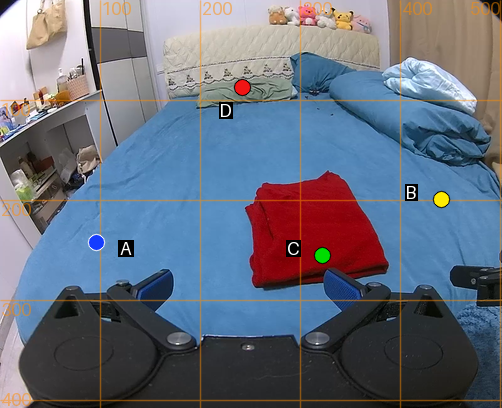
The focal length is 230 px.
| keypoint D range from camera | 1376 millimeters. |
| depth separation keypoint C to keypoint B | 126 millimeters. |
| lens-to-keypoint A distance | 459 millimeters. |
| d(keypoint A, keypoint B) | 892 millimeters. |
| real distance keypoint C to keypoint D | 1396 millimeters. |
